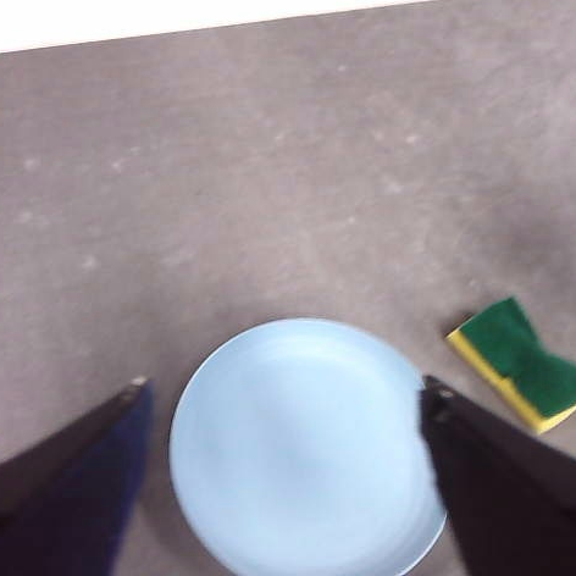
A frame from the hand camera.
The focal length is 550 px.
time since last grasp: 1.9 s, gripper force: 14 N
Query: Let me know if the plate at (x=306, y=448) or the sponge at (x=527, y=363) is nearer to the fingertips.
Result: the plate
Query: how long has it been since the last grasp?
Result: 1.9 s
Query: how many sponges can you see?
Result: just one
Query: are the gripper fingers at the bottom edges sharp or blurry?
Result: they're blurry
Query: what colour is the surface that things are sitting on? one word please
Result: grey
